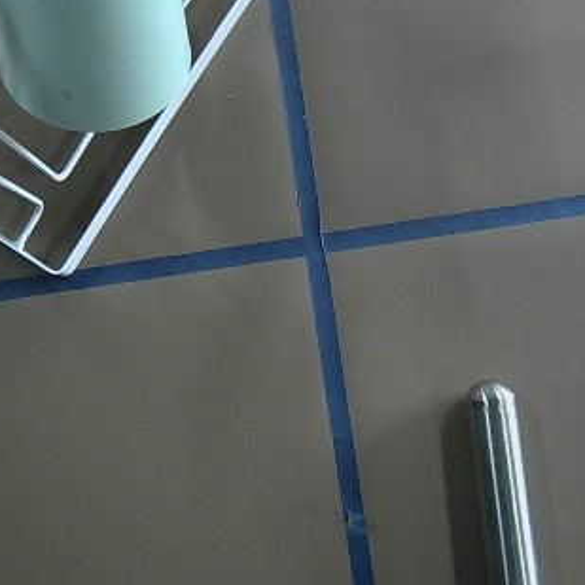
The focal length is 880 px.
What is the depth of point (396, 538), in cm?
41.8
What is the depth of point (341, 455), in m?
0.421
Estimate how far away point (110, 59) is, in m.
0.316
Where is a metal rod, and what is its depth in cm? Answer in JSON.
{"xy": [510, 567], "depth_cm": 39.9}
